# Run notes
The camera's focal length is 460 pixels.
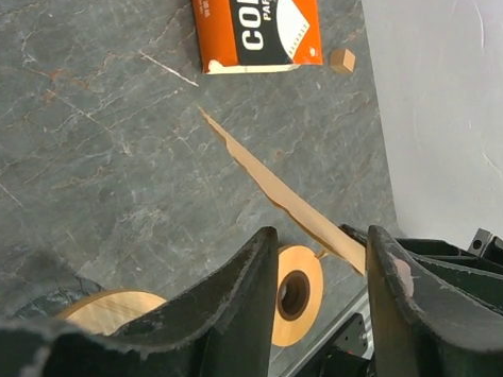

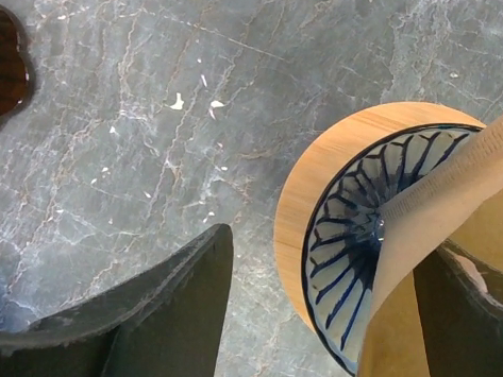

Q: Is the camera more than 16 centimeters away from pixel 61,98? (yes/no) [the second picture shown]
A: Yes
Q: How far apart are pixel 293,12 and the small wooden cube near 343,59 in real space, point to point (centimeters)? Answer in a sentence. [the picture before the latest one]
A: A string stretched from pixel 293,12 to the small wooden cube near 343,59 would measure 15.0 centimeters.
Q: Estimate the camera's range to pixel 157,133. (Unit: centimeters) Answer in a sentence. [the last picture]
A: Pixel 157,133 sits 31.4 centimeters from the camera.
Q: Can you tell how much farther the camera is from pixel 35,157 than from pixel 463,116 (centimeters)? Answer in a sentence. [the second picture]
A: Taking pixel 463,116 as the reference, pixel 35,157 is farther away by 13.7 centimeters.
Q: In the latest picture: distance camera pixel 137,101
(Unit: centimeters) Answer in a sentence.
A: The picture puts pixel 137,101 at a depth of 31.4 centimeters.
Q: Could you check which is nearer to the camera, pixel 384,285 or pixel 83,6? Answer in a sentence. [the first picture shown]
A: In the comparison between pixel 384,285 and pixel 83,6, the closer to the camera is pixel 384,285.
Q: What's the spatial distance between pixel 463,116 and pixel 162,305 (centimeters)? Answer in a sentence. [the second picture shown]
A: The estimated distance from pixel 162,305 to pixel 463,116 is 15.5 centimeters.
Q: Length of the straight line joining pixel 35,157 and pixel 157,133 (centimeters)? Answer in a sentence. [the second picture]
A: The Euclidean distance from pixel 35,157 to pixel 157,133 measures 8.1 centimeters.
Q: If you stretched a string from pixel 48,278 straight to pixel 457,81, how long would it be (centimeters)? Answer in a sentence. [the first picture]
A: A string stretched from pixel 48,278 to pixel 457,81 would measure 58.9 centimeters.
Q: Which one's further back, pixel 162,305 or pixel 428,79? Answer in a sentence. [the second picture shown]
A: For pixel 162,305 versus pixel 428,79, the deeper object is pixel 428,79.
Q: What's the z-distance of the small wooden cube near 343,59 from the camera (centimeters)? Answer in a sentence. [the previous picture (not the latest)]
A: The small wooden cube near 343,59 lies at roughly 61.3 centimeters from the camera.
